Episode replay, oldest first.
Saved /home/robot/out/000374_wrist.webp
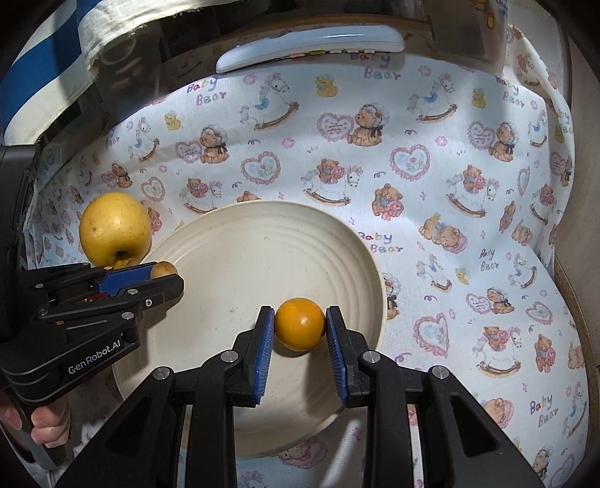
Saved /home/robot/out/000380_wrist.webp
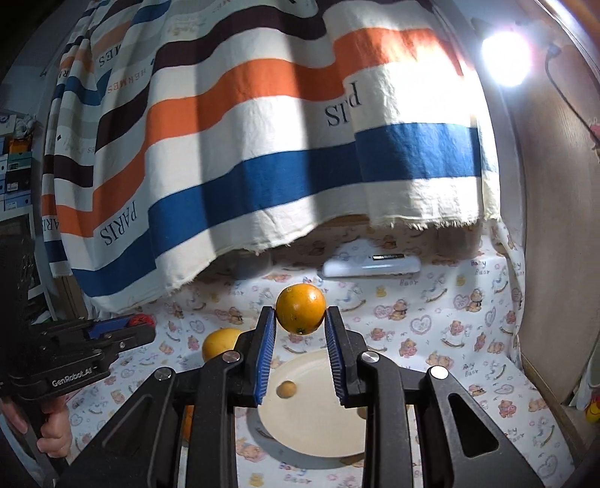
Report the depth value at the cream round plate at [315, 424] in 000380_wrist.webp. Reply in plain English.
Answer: That's 8.7 inches.
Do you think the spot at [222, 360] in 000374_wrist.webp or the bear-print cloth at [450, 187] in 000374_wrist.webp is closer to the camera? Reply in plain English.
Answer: That would be the spot at [222, 360] in 000374_wrist.webp.
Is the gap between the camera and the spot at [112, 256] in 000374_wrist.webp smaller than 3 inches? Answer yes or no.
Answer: no
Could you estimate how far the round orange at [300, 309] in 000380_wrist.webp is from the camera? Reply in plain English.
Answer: Depth: 4.5 inches.
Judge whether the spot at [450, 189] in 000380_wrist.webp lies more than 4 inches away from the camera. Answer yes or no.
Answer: yes
